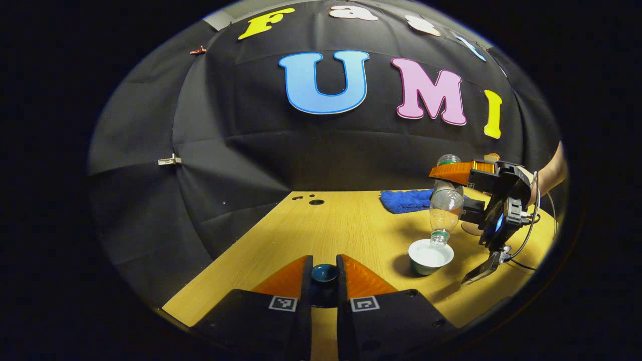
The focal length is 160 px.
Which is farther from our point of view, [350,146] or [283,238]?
[350,146]

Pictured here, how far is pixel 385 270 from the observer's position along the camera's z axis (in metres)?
0.224

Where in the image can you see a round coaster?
(470, 228)

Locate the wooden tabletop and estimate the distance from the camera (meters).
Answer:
[346,225], 0.409 meters

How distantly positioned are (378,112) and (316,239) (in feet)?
1.668

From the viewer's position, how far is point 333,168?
0.619 metres

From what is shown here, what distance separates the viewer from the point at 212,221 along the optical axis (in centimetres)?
56.3

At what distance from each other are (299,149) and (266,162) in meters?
0.154

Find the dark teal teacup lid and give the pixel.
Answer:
[324, 274]

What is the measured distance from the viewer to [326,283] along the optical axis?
8.5 centimetres

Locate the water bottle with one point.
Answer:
(445, 205)

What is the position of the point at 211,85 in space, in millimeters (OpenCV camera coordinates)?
(-495, -512, 466)

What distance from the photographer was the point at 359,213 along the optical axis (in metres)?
0.477

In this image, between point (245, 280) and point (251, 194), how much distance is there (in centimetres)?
51.3

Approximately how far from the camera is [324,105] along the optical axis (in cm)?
49.7

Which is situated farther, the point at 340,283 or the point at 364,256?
the point at 364,256

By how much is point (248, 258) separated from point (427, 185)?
71.8 centimetres

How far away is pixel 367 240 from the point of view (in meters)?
0.331

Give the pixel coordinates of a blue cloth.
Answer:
[406,199]

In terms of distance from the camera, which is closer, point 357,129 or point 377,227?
point 377,227

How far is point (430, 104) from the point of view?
43.4 cm

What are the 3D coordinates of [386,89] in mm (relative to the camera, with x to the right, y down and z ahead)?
(237, -389, 448)
